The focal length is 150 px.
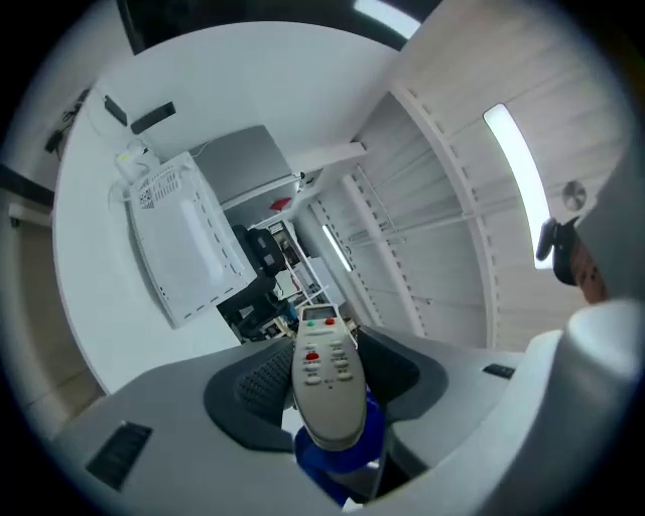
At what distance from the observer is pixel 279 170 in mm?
888

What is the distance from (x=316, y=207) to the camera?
3667mm

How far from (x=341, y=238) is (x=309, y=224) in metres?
0.87

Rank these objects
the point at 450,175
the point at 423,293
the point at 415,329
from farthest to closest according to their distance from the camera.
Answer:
the point at 415,329 > the point at 423,293 > the point at 450,175

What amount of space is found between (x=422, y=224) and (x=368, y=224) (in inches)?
34.92

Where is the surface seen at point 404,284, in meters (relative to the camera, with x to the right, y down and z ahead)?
(1.512, 0.565, 2.675)

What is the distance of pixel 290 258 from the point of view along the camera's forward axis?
356.0 cm

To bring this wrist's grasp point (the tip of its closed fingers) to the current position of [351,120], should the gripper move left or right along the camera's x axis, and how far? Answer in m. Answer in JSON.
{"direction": "right", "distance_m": 0.276}

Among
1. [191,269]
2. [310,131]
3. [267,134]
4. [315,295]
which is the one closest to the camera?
[191,269]

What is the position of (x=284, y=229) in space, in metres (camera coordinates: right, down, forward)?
(-0.956, -0.614, 3.532)

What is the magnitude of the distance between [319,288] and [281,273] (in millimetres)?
2162

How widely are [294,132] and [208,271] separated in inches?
55.84

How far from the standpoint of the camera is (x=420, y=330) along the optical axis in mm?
2797

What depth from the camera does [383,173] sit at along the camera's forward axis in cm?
193.6

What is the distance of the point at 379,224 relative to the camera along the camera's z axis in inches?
100.19

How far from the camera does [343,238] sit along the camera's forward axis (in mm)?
3774

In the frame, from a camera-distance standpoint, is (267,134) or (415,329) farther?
(415,329)

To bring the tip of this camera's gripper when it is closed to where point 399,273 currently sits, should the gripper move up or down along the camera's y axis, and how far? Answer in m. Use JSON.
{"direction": "down", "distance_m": 0.292}

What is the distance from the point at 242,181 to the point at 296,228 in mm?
2976

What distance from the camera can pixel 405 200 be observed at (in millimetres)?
1884

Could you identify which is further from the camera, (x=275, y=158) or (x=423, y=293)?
(x=423, y=293)

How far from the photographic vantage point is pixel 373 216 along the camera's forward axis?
2515mm

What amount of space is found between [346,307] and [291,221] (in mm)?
2669

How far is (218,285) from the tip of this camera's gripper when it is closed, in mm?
354

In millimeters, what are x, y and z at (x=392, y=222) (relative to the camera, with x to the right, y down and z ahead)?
(1068, -520, 2267)

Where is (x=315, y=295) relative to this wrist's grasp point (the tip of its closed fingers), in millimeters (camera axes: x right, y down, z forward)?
(-222, 925, 3461)
